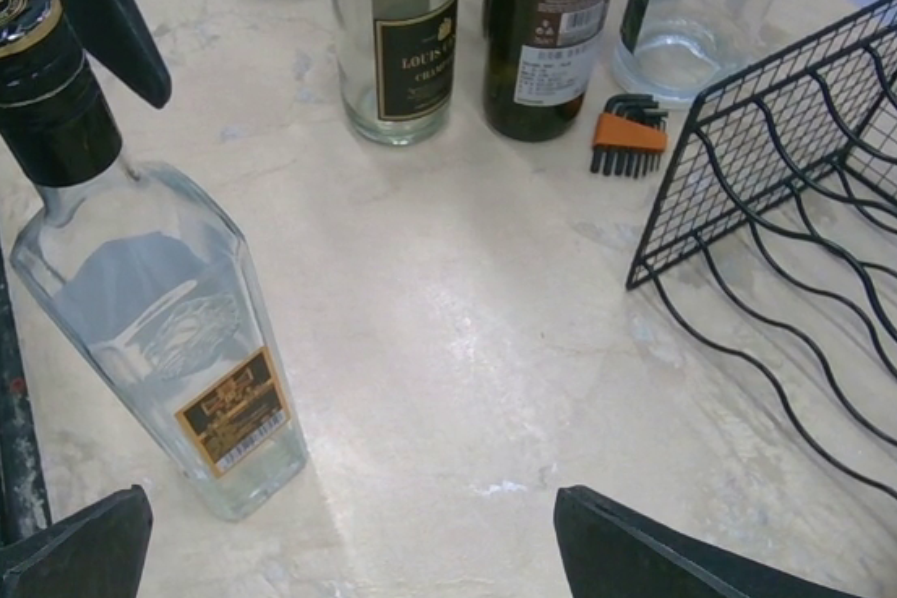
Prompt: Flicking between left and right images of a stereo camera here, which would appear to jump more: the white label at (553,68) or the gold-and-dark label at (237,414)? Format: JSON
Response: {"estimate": "the gold-and-dark label"}

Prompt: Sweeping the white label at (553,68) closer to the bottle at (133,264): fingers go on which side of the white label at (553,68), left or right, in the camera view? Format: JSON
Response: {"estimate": "right"}

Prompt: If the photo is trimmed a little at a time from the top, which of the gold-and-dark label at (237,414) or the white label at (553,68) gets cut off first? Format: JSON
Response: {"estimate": "the white label"}

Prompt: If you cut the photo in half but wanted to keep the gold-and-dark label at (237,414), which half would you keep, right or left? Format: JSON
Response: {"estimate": "left"}

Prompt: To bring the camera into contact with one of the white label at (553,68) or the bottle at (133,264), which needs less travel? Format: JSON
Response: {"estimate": "the bottle"}

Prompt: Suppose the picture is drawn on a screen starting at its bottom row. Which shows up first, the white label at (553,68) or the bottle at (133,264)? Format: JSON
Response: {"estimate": "the bottle"}

